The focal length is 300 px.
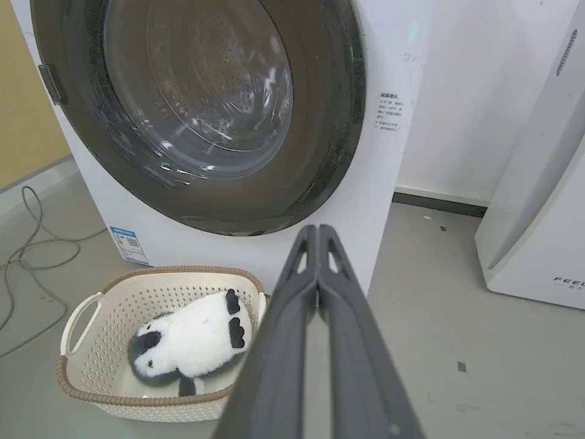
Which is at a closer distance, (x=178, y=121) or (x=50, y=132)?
(x=178, y=121)

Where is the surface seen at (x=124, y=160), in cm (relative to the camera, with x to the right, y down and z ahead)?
(-28.9, -10.3, 53.1)

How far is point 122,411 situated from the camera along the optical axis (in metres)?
0.45

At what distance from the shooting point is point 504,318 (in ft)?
2.20

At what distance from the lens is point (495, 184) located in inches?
35.02

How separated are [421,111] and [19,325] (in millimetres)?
1143

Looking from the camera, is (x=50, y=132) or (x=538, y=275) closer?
(x=538, y=275)

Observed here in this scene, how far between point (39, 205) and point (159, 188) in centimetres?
80.3

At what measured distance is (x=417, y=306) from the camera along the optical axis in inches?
27.72

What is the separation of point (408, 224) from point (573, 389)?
557 millimetres

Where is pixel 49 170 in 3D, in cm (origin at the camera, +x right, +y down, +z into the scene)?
(-88.6, -18.0, 112.4)

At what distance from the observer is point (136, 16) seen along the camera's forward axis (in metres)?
0.43

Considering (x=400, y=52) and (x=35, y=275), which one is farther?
(x=35, y=275)

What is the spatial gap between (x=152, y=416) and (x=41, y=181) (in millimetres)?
1036

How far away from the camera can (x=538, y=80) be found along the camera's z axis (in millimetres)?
706

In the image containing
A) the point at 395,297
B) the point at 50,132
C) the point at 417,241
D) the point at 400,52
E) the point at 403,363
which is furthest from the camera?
the point at 50,132

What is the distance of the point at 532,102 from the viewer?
0.73m

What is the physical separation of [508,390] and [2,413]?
938mm

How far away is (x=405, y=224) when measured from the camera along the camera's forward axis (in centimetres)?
95.2

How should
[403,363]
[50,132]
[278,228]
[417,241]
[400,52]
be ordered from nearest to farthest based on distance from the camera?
[400,52], [278,228], [403,363], [417,241], [50,132]

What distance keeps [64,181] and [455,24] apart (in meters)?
1.39

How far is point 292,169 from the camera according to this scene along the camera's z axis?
0.43m

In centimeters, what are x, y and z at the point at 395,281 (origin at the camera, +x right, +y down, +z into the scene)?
(26.9, 16.2, 76.6)
